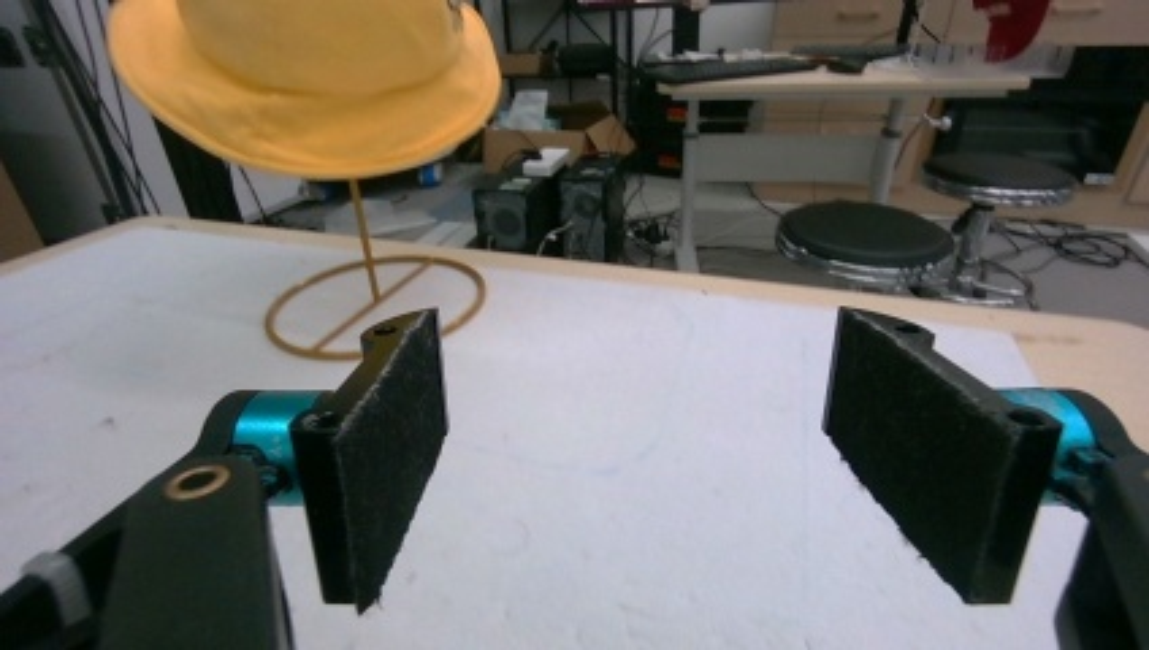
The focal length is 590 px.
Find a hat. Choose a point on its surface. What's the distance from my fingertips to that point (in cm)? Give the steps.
Where the fingertips would meet: at (621, 358), depth ~ 11.2 cm
Hat: at (321, 88), depth ~ 28.8 cm
Forward = object depth - fingertip depth = 28.8 - 11.2 = 17.6 cm
Right of the fingertips ~ -13.4 cm
Down from the fingertips ~ -12.3 cm
Distance = sqrt(forward**2 + right**2 + down**2) = sqrt(17.6**2 + (-13.4)**2 + (-12.3)**2) = 25.3 cm
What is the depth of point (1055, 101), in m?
2.12
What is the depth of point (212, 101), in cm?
28.0
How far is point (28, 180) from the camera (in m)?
1.94
